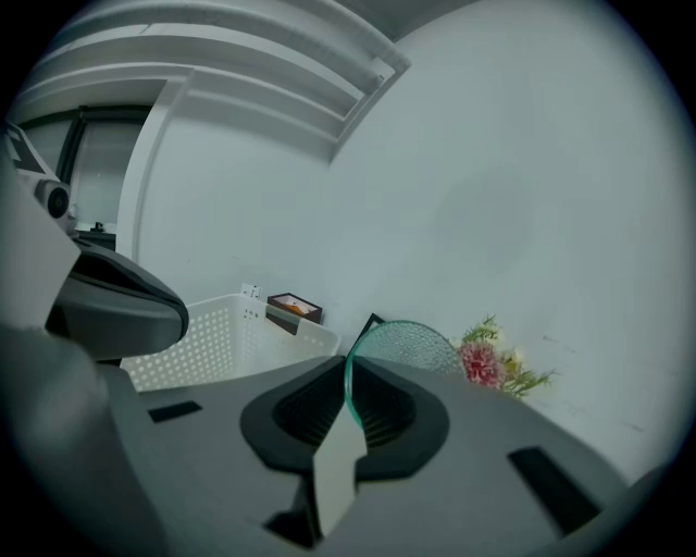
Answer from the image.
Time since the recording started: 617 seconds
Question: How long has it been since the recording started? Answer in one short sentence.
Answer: It has been 617 seconds since the recording started.

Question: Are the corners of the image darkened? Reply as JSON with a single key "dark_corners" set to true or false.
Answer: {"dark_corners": true}

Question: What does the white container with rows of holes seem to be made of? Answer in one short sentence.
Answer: It seems to be made of plastic.

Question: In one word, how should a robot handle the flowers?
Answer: Gently

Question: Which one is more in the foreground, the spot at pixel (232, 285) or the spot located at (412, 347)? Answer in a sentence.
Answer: When the spot at pixel (232, 285) and the spot located at (412, 347) are compared by distance to the camera, the closer is the spot located at (412, 347).

